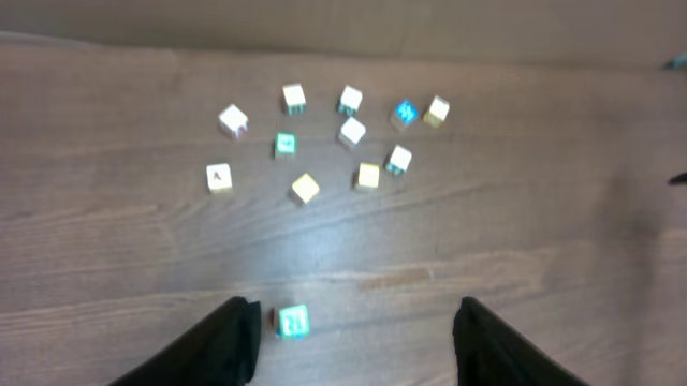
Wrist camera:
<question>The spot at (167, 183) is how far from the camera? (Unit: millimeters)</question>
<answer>Roughly 493 mm</answer>
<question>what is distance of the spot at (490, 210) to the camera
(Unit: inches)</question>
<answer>Roughly 24.0 in</answer>
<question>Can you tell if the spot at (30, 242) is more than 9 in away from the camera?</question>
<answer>Yes</answer>
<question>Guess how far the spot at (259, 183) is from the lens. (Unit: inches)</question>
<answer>Roughly 20.7 in</answer>
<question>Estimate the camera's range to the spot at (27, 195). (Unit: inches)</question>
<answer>Roughly 17.6 in</answer>
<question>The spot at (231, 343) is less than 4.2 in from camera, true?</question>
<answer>Yes</answer>
